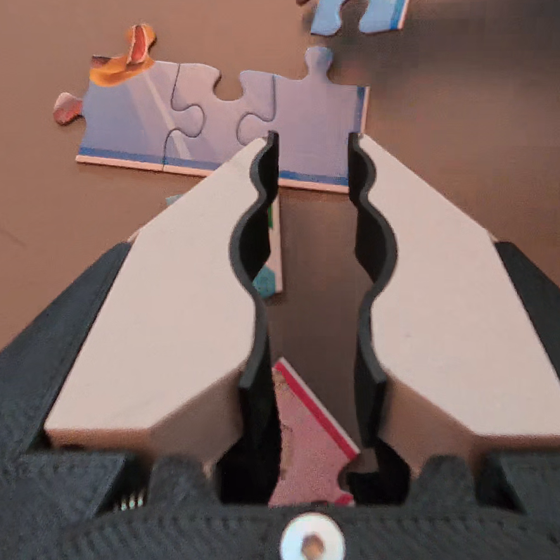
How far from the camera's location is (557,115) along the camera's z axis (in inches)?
6.30

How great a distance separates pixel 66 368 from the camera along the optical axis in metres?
0.076

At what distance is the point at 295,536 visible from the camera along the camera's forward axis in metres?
0.056

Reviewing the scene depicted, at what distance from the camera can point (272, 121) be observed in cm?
17.1

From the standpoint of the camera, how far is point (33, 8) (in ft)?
0.588

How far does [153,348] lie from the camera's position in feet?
0.256

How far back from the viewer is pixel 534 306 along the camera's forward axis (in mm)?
80

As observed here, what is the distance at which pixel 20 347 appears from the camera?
0.262 ft

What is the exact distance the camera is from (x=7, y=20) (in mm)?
180
